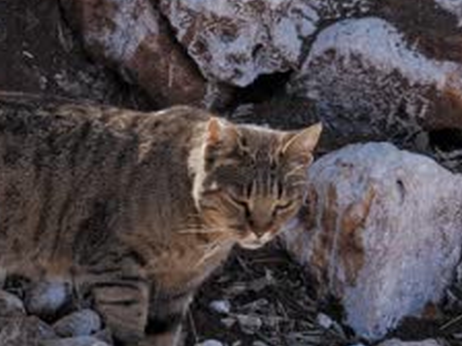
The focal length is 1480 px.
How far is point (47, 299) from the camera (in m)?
6.27
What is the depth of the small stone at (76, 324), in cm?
610.5
